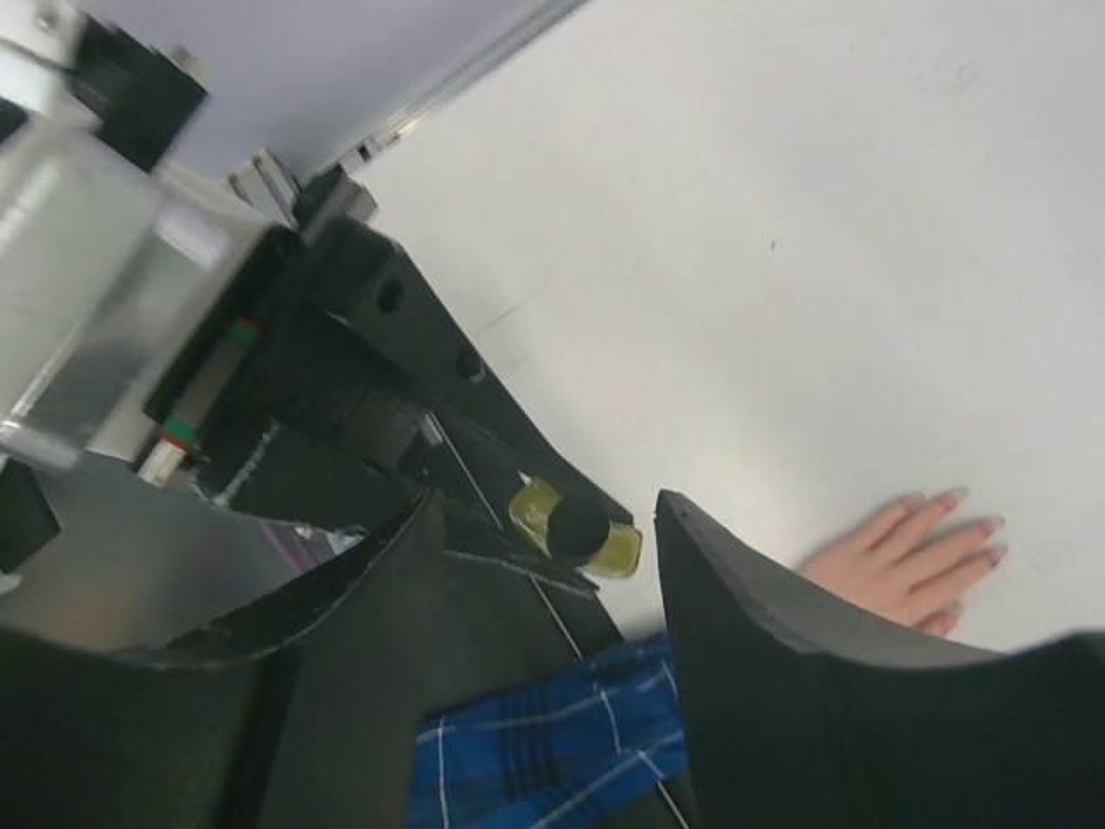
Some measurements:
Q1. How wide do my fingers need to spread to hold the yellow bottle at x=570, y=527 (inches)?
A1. 0.8 in

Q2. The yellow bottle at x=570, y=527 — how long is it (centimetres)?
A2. 4.1 cm

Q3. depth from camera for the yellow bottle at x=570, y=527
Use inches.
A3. 7.7 in

